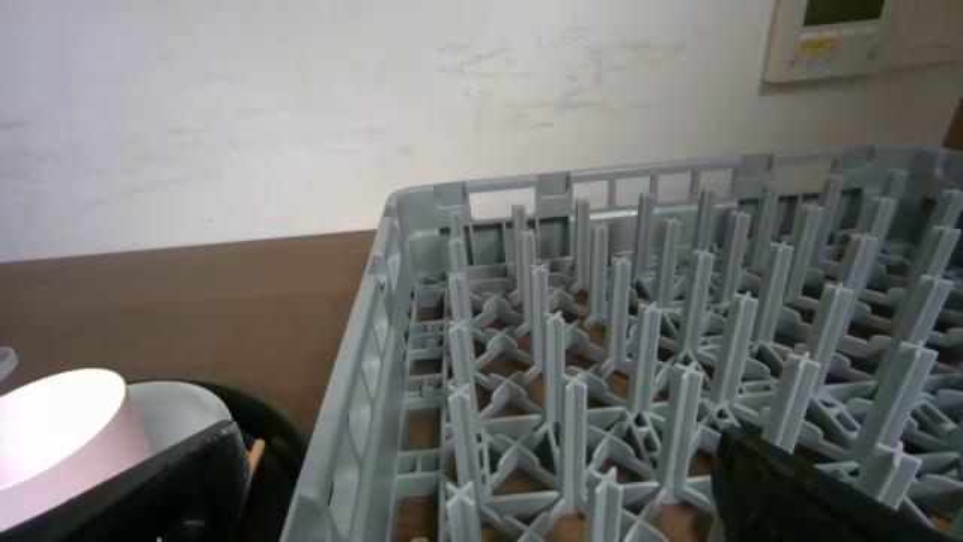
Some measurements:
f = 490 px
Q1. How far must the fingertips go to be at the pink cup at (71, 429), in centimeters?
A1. 26.2cm.

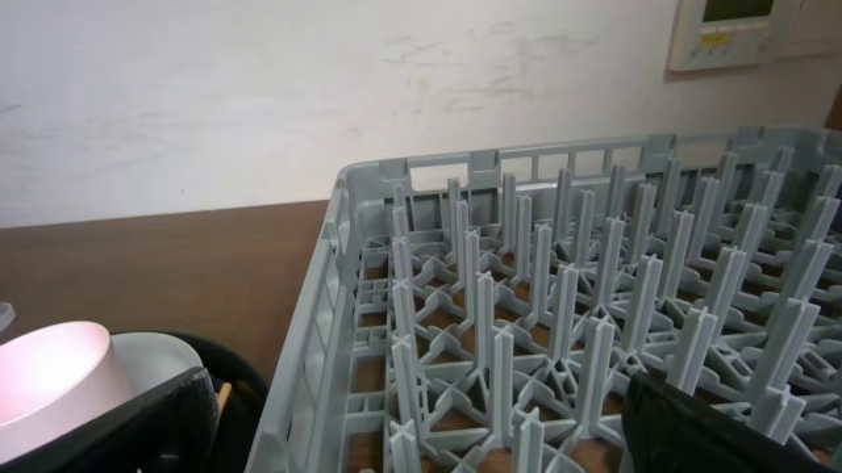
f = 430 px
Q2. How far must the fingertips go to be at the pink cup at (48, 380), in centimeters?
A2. 27.1cm.

